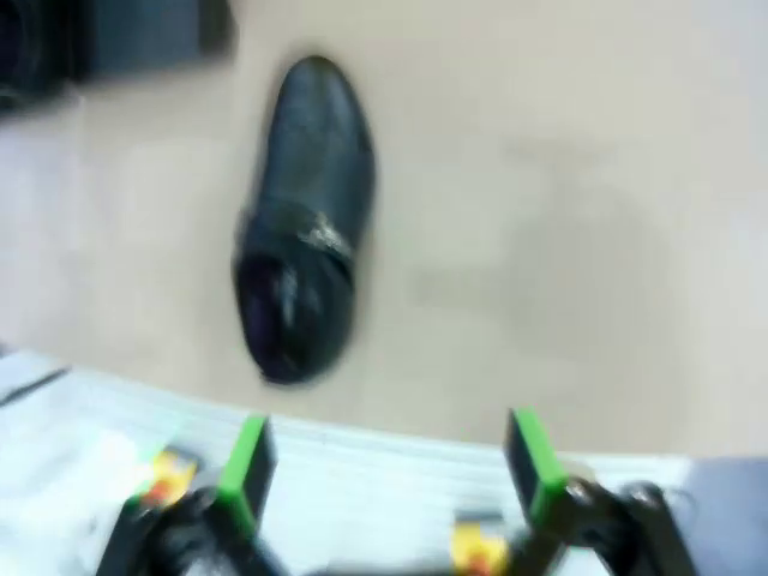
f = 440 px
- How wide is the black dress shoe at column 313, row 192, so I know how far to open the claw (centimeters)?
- 8.8 centimetres.
